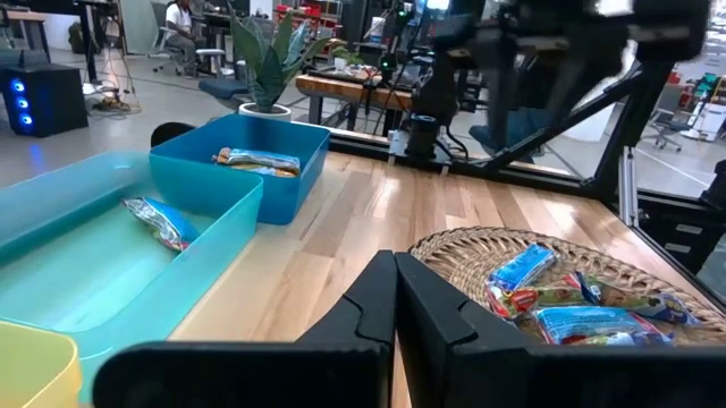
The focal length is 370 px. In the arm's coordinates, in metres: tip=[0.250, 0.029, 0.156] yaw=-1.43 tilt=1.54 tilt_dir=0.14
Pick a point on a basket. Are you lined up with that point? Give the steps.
Basket: at (465, 253)
Going straight down, the gripper lands: below the picture
Error right in the picture ≈ 0.131 m
Error up in the picture ≈ 0.306 m
Picture right, in the arm's axes = (cos(yaw), sin(yaw)) = (cos(-1.43), sin(-1.43)) = (0.140, -0.990)
Picture up, in the arm's axes = (-sin(yaw), cos(yaw)) = (0.990, 0.140)
Move = error right × picture right + error up × picture up = 0.131 × (0.140, -0.990) + 0.306 × (0.990, 0.140) = (0.321, -0.087) m
Target = tip + move = (0.250, 0.029) + (0.321, -0.087) = (0.571, -0.058) m
Length of the move = √(0.321² + (-0.087)²) = 0.333 m
Lined up (within 0.02 m)? 0.333 ≥ 0.02, so no
